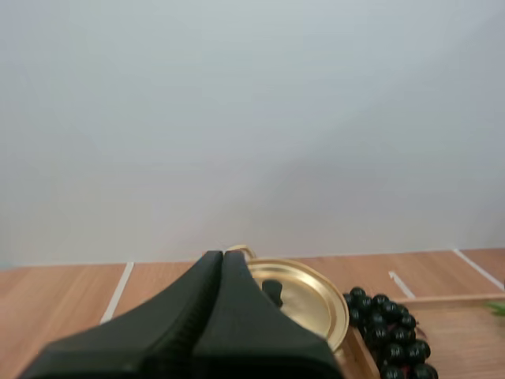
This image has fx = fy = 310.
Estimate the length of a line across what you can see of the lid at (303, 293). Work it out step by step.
Real span: about 14.3 cm
Endpoints: (257, 258), (347, 328)
Span in pixels = sqrt((347 - 257)^2 + (328 - 258)^2) = 114 px
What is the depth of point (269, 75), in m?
0.441
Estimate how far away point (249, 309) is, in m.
0.071
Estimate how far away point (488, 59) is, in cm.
46.7
